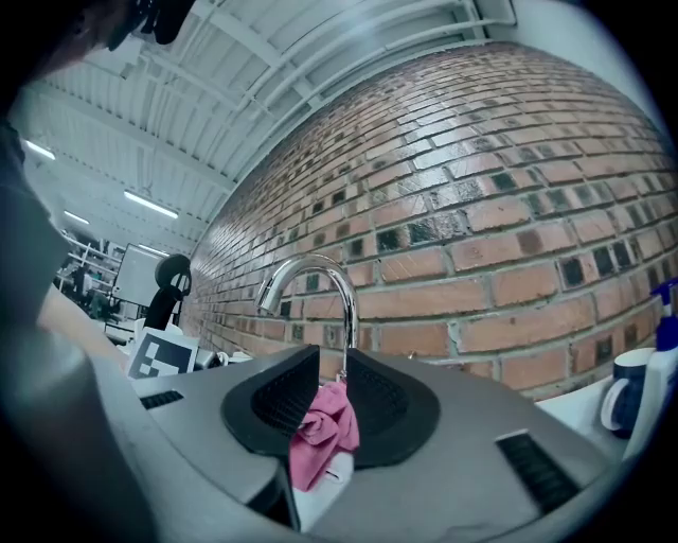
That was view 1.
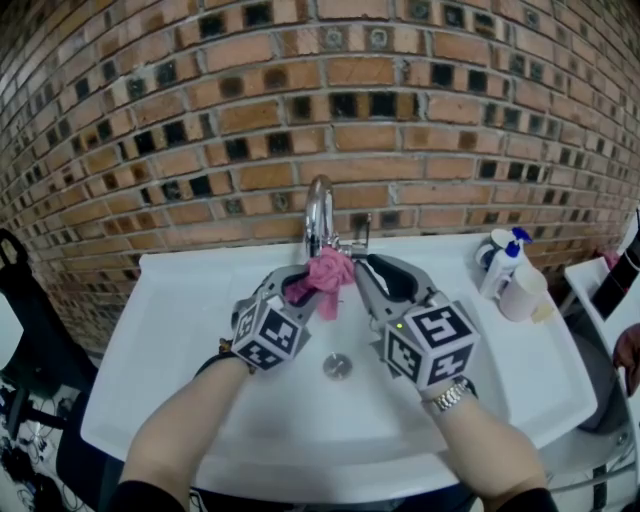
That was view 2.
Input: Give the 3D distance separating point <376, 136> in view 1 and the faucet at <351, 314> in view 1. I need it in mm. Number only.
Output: 551
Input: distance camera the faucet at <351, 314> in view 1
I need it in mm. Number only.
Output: 221
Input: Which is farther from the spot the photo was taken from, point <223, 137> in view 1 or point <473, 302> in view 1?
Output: point <223, 137> in view 1
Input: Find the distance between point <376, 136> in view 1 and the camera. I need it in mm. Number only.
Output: 427
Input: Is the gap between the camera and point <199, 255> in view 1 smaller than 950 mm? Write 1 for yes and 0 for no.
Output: 0
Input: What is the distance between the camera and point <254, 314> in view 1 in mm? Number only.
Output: 523
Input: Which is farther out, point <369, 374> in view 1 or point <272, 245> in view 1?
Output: point <272, 245> in view 1
